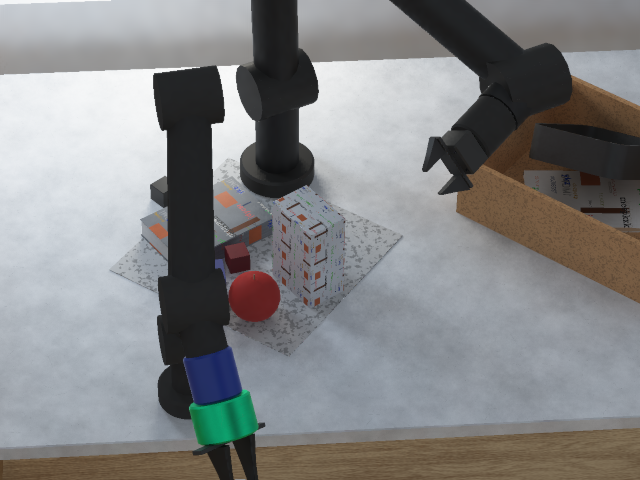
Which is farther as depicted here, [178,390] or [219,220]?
[219,220]

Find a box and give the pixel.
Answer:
[308, 246]

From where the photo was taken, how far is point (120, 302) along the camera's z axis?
145.11 inches

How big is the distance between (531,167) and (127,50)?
0.792m

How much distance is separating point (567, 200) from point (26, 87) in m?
0.992

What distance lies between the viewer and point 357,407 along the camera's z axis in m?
3.522

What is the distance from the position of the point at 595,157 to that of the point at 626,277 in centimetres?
20.6

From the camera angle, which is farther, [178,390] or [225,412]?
[178,390]

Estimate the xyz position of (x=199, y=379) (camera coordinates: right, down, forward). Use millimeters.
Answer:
(-159, 184, 3009)

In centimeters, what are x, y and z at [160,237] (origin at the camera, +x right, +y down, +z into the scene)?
(-26.2, -0.4, 374.6)

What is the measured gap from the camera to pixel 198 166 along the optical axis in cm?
300.2

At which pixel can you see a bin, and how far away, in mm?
(587,151), 3741 mm

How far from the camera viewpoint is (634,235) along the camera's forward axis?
12.513ft

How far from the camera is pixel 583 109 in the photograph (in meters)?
3.953

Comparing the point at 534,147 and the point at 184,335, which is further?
the point at 534,147

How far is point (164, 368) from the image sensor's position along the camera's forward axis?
3.578 meters

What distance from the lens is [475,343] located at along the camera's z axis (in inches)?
142.80

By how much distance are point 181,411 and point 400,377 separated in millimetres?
351

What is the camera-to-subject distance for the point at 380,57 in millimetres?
4245
